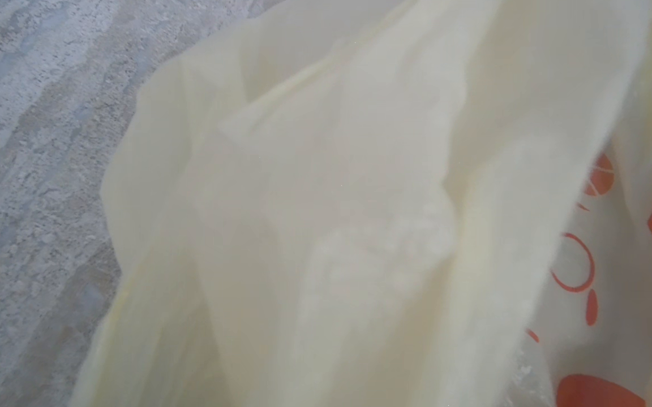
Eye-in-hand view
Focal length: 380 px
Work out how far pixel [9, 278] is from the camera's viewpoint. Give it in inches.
Around 5.2 inches.
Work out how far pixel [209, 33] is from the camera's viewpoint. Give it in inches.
Around 7.9 inches.
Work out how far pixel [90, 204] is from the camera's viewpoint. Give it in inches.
Around 5.9 inches.
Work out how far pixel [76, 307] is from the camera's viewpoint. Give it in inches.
Around 5.4 inches.
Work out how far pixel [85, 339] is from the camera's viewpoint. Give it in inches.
Around 5.3 inches.
